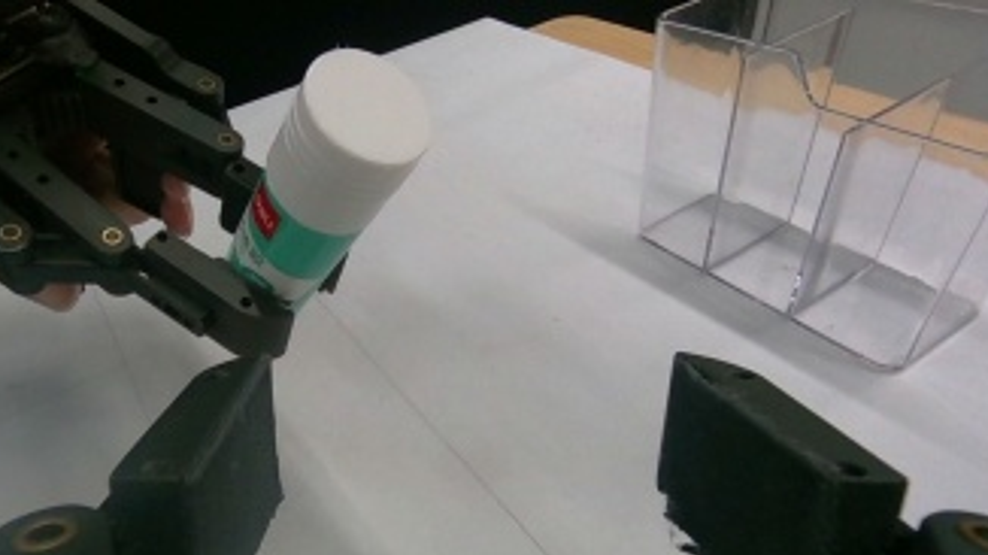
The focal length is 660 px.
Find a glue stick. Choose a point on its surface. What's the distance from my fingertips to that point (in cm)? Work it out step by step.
Where the fingertips would meet: pixel (463, 401), depth ≈ 11.2 cm
Glue stick: pixel (353, 141), depth ≈ 12.7 cm
Forward = object depth - fingertip depth = 12.7 - 11.2 = 1.5 cm
Right of the fingertips ≈ -2.0 cm
Down from the fingertips ≈ -4.9 cm
Distance = √(forward² + right² + down²) = √(1.5² + (-2.0)² + (-4.9)²) = 5.5 cm
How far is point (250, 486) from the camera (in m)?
0.085
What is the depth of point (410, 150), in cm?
13.2
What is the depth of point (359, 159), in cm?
12.7
